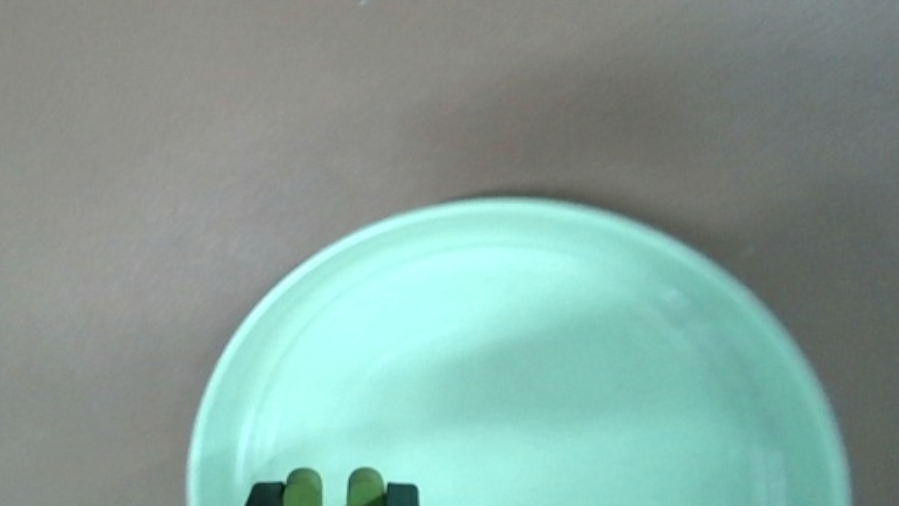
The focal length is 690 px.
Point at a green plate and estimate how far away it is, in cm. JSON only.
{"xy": [604, 421], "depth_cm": 22.3}
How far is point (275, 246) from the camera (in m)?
0.235
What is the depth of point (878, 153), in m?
0.201
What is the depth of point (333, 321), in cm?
22.8
